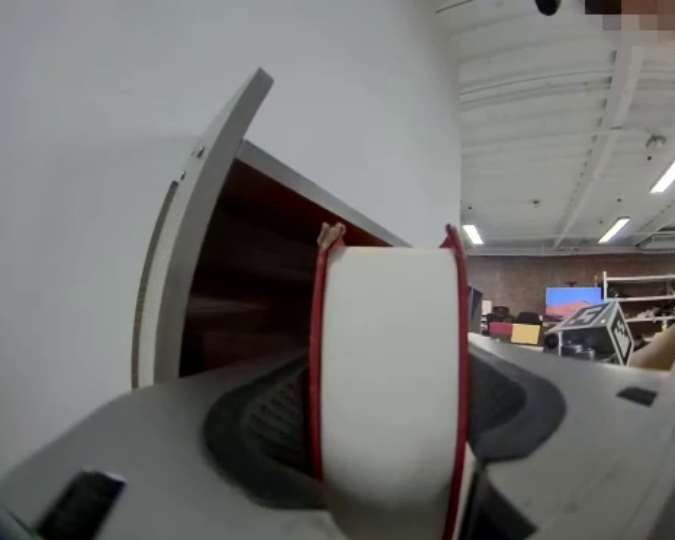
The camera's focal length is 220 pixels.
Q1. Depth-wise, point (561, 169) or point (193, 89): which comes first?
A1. point (193, 89)

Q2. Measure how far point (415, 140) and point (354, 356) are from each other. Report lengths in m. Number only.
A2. 0.64

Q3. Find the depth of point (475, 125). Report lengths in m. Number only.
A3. 1.53

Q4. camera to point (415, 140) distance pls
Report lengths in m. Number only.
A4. 0.53

